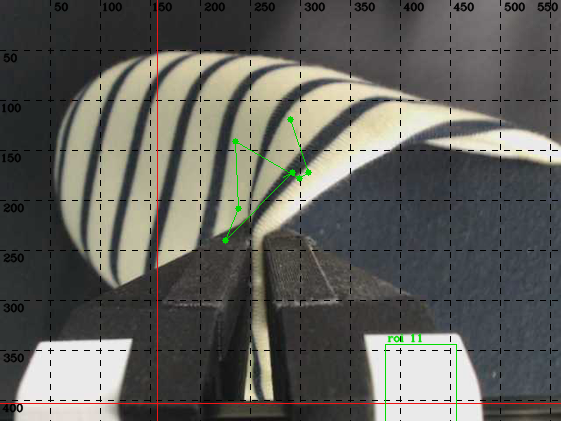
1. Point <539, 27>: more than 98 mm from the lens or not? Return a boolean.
true
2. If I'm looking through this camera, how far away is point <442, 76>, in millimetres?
approx. 221 mm
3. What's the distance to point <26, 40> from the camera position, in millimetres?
approx. 221 mm
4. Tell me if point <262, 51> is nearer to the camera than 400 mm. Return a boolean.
true
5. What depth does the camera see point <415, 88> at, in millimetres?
approx. 220 mm
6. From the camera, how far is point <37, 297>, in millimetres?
approx. 234 mm
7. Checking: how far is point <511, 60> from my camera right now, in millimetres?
approx. 220 mm
